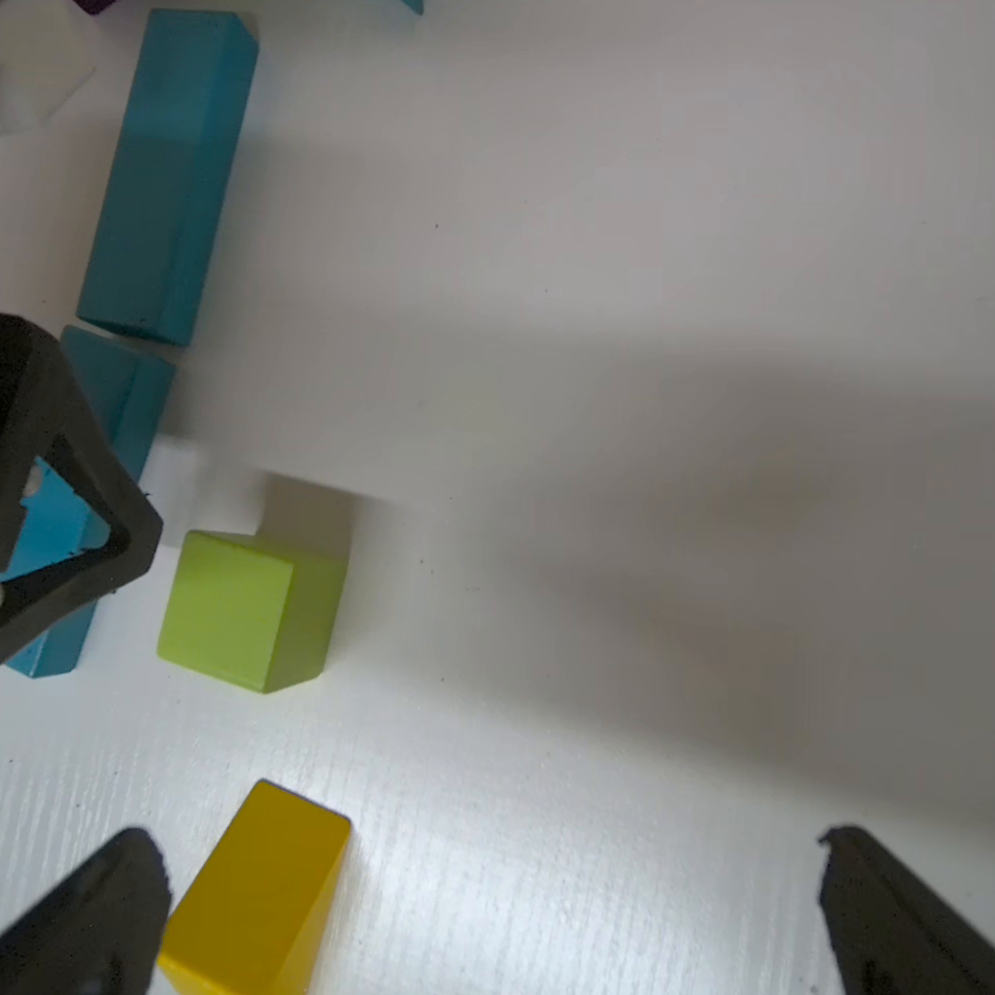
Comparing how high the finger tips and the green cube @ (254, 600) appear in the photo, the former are lower.
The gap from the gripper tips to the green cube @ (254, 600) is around 8.9 centimetres.
